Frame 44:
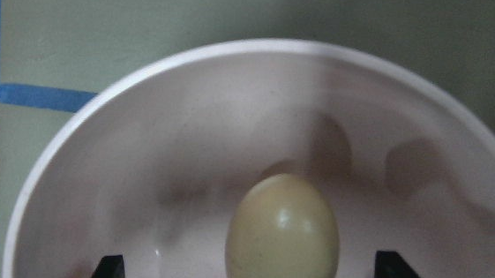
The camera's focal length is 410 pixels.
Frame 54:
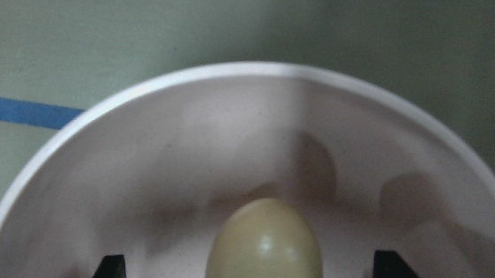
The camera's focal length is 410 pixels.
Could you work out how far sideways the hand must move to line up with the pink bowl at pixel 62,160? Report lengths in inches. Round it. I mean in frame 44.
Left by 2 in
